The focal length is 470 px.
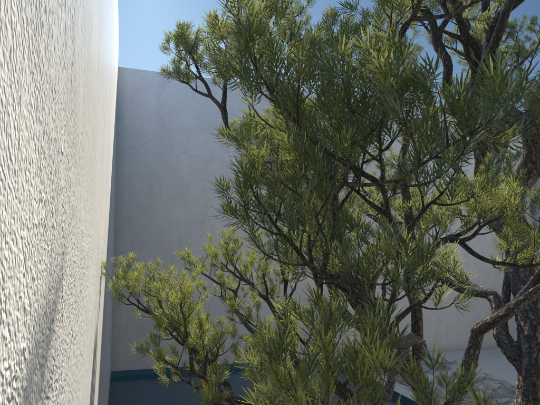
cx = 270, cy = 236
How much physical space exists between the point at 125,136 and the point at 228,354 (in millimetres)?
2259

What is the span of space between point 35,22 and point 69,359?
1.56ft

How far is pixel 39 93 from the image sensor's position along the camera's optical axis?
385 millimetres

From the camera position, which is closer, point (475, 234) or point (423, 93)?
point (423, 93)

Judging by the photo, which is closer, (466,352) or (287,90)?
(287,90)

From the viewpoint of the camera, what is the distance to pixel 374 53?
467mm

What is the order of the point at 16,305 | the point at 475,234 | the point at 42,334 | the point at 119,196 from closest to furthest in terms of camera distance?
1. the point at 16,305
2. the point at 42,334
3. the point at 475,234
4. the point at 119,196

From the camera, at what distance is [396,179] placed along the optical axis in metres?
0.55

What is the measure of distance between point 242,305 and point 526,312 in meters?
2.95

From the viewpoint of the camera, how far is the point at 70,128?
619 millimetres

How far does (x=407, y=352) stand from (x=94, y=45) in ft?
3.48

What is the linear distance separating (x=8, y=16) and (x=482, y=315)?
5.85 meters

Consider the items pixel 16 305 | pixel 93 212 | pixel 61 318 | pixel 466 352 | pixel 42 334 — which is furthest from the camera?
pixel 466 352

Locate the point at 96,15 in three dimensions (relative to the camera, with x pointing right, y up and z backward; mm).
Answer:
(-407, 520, -1096)

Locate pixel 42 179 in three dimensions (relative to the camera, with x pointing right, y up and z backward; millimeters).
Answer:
(-201, 50, -413)

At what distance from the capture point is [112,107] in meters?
2.69

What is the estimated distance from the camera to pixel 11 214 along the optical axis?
30cm

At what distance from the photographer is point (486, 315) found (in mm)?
5425

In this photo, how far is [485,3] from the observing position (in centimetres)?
184

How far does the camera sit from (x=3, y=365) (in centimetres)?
29

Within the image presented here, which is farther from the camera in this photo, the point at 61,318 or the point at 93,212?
the point at 93,212

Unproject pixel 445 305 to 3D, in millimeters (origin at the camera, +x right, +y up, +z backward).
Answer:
(1983, -781, -5260)

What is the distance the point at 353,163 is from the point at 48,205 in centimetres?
43
